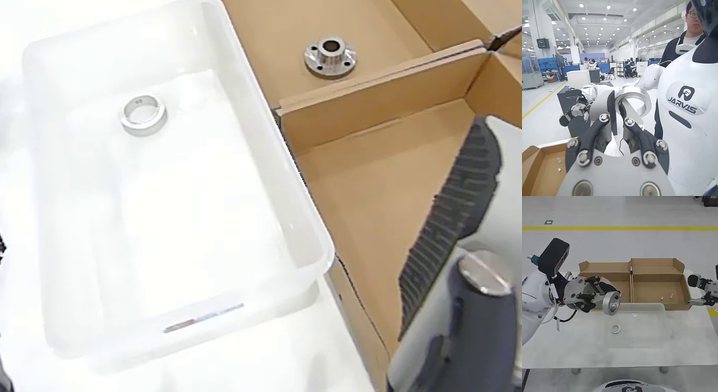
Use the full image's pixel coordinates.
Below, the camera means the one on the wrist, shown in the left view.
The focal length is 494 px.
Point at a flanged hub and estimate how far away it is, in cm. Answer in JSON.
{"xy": [329, 59], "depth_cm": 52.8}
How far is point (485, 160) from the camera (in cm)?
9.0
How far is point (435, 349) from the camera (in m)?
0.072
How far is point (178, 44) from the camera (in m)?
0.526
